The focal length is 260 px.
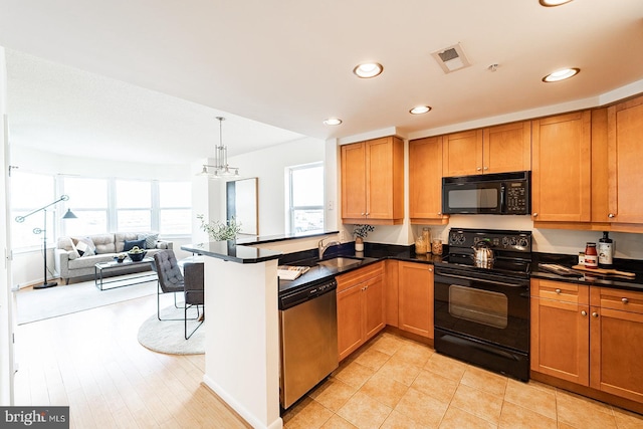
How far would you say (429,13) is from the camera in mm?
1259

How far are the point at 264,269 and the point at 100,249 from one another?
6.48m

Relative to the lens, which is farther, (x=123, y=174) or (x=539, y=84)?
(x=123, y=174)

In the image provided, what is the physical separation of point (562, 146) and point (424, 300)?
76.1 inches

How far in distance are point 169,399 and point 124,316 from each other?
7.30ft

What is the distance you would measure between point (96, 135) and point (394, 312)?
5416mm

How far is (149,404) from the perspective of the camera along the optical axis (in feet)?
6.70

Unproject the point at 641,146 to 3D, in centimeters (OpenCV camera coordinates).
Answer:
(241, -51, 199)

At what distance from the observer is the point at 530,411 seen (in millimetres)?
1926

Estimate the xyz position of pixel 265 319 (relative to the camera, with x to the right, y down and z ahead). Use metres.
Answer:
(-0.36, 0.68, 1.70)

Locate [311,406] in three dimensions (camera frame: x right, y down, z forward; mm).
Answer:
(-73, 1461, 2010)

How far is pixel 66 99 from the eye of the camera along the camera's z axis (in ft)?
10.0

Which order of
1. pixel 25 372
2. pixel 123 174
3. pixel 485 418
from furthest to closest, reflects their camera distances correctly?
pixel 123 174
pixel 25 372
pixel 485 418

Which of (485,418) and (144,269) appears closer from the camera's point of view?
(485,418)

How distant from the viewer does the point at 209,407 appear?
2012 millimetres

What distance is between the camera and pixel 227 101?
7.32 ft

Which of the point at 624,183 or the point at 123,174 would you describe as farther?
the point at 123,174

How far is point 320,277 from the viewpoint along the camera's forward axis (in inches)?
85.0

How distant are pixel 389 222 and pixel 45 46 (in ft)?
9.91

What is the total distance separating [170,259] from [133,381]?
1.67 m

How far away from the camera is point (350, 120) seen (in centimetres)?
276

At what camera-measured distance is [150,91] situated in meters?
2.82

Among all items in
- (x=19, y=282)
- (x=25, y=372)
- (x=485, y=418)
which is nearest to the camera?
(x=485, y=418)
